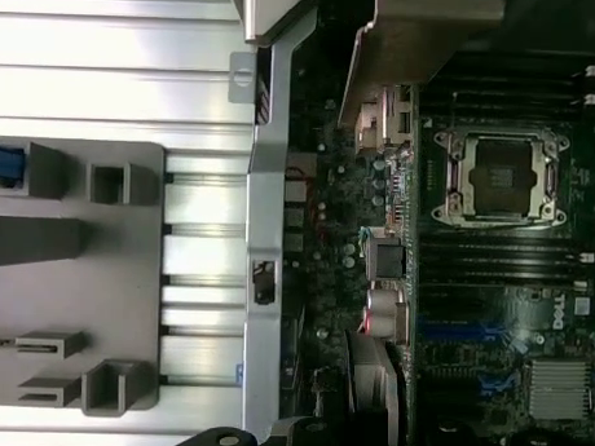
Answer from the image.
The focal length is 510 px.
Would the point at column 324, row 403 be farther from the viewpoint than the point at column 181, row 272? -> No
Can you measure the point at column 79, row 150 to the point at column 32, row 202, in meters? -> Somewhere around 0.053 metres.
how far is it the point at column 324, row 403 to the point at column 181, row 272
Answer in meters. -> About 0.295 metres apart.
